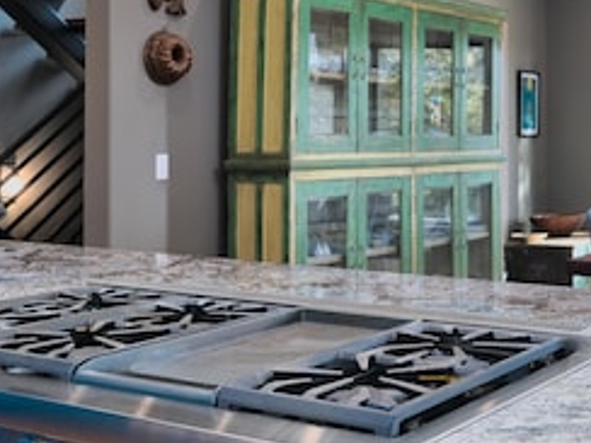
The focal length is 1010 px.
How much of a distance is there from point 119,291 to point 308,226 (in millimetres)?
2235

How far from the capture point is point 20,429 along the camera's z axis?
1309mm

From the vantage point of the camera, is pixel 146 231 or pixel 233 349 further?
pixel 146 231

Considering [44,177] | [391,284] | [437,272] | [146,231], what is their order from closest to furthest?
1. [391,284]
2. [146,231]
3. [437,272]
4. [44,177]

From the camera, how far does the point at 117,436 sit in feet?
3.93

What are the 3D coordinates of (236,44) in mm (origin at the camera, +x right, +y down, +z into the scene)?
(-257, -768, 4372)

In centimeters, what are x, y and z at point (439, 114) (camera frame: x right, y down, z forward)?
(75, -55, 518)

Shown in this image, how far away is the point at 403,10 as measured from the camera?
4801mm

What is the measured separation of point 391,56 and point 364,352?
348 cm

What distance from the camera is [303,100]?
416 centimetres

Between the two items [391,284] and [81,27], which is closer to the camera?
[391,284]

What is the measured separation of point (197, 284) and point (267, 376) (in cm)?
92

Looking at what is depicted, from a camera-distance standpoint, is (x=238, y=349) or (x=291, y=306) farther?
(x=291, y=306)

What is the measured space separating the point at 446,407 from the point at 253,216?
3186 mm

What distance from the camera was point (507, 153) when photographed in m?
6.59

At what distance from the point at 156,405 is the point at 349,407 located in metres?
0.24

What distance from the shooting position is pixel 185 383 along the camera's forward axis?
4.14 ft

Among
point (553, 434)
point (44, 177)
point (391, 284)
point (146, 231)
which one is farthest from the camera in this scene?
point (44, 177)

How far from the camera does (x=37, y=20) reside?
590 cm

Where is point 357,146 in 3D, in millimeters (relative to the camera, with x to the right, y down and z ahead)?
(276, -336, 4502)

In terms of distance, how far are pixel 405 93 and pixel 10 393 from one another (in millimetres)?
3727

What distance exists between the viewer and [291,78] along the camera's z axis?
4122 millimetres

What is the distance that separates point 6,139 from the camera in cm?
634
